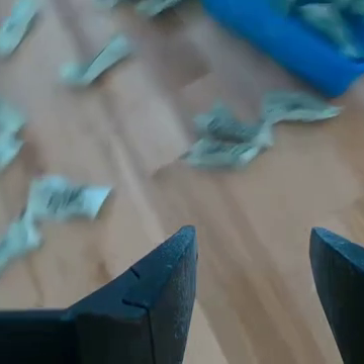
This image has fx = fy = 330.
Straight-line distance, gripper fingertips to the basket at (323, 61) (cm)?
It's 14.9 centimeters.
